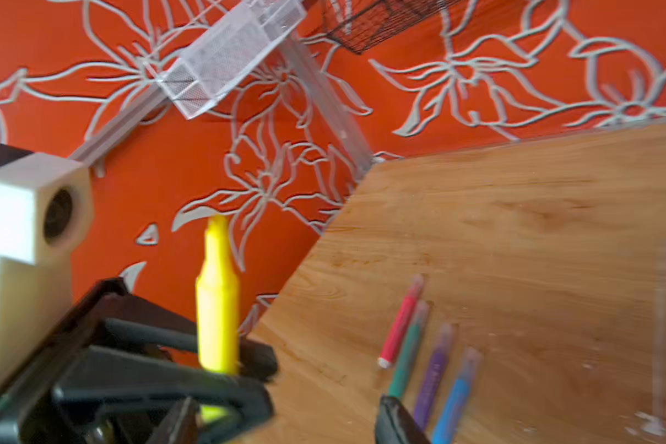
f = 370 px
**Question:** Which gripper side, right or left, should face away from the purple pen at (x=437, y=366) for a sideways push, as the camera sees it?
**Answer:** left

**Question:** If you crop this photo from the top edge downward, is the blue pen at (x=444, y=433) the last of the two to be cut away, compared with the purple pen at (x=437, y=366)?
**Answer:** yes

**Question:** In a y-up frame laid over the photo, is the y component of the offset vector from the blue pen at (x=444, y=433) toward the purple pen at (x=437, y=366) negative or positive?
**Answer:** positive

